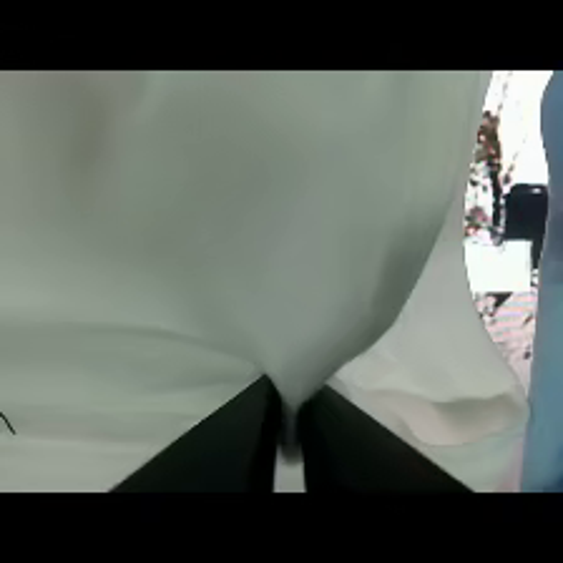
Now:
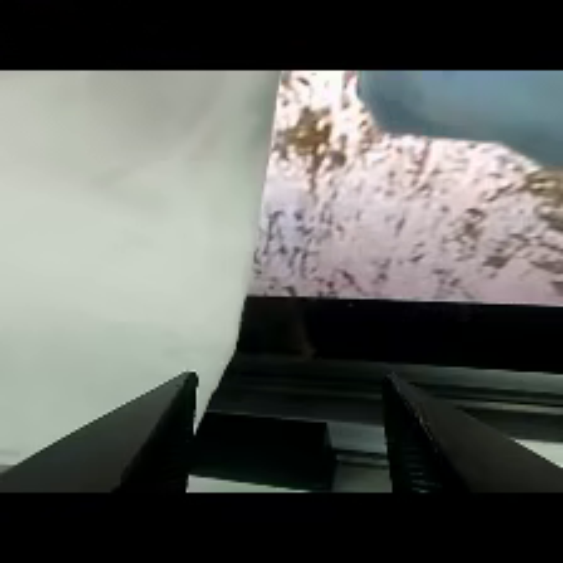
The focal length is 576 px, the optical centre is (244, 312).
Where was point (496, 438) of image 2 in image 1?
on the gripper
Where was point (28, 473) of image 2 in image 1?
on the gripper
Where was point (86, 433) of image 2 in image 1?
on the gripper
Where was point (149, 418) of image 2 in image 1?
on the gripper
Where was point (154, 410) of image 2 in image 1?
on the gripper
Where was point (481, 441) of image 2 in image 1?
on the gripper
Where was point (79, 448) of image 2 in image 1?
on the gripper
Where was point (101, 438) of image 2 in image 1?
on the gripper
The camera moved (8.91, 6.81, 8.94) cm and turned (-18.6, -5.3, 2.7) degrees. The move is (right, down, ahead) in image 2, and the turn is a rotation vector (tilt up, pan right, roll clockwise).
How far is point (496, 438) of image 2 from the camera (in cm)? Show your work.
In image 1: it moves with the camera, so can't triangulate
Depth ≈ 12.9 cm
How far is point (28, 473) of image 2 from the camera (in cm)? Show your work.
In image 1: it moves with the camera, so can't triangulate
Depth ≈ 10.8 cm
